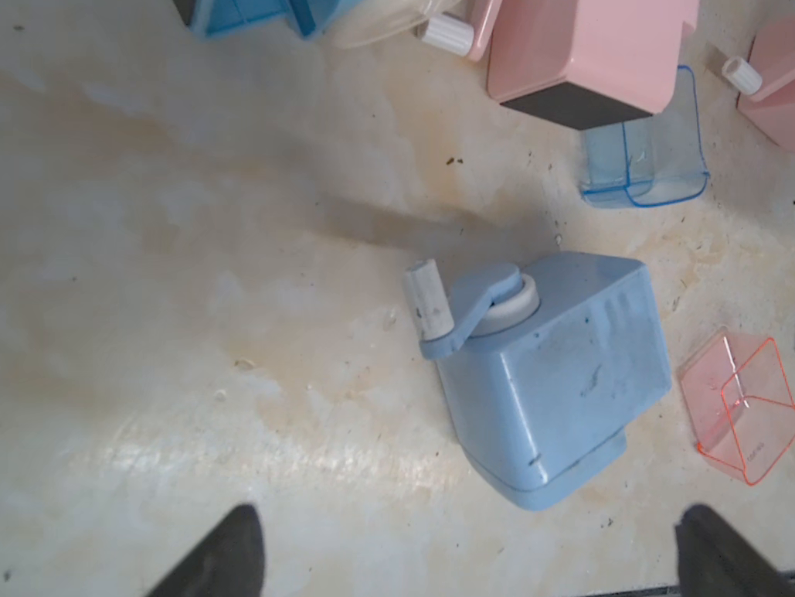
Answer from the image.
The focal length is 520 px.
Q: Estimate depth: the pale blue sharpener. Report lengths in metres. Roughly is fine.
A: The pale blue sharpener sits about 0.17 meters away.
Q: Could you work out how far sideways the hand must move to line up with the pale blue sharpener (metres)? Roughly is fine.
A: It comes to 0.03 meters right.
